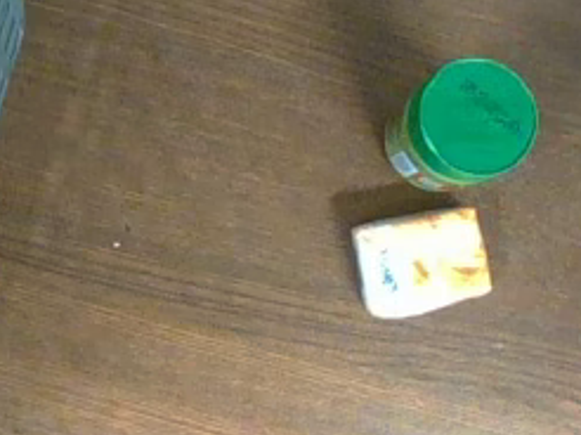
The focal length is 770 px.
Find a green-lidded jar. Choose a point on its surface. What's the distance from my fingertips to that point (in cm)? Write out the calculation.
Where the fingertips would meet: at (229, 418), depth ≈ 9.5 cm
Green-lidded jar: at (461, 133), depth ≈ 42.0 cm
Ahead = object depth - fingertip depth = 42.0 - 9.5 = 32.5 cm
Right of the fingertips ≈ 12.4 cm
Down from the fingertips ≈ -4.1 cm
Straight-line distance = √(ahead² + right² + down²) = √(32.5² + 12.4² + (-4.1)²) = 35.0 cm
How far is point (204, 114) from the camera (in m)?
0.500
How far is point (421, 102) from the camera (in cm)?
42.2
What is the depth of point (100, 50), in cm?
50.4
